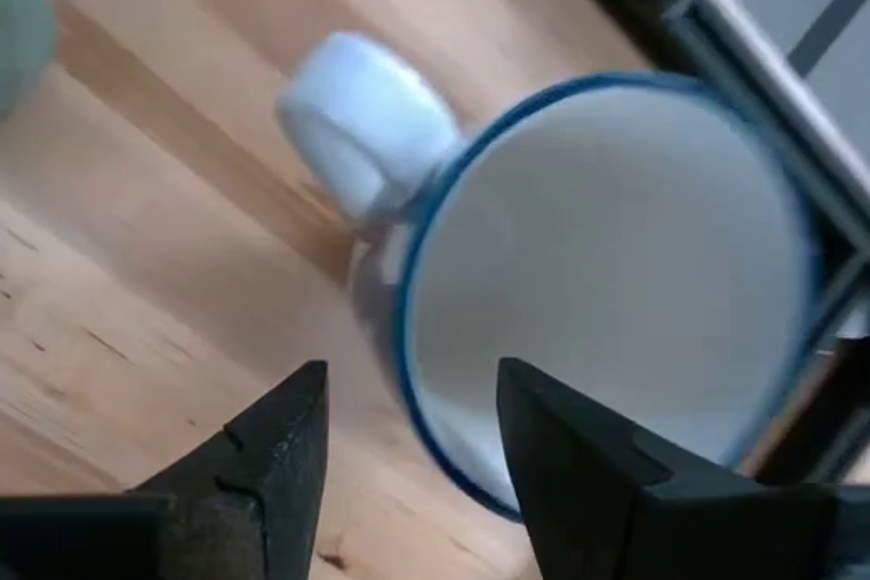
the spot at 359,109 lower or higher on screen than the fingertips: higher
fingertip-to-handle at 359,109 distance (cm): 6
